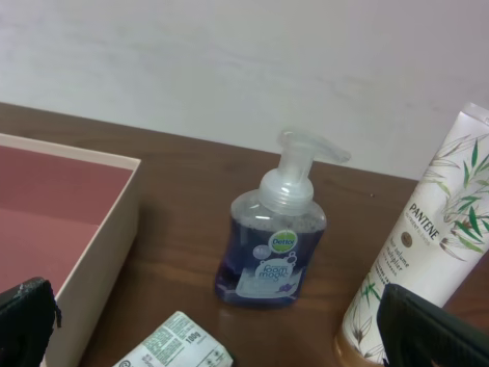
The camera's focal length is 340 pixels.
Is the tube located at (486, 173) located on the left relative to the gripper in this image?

No.

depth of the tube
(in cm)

17.9

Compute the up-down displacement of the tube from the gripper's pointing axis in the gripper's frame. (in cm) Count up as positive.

0.3

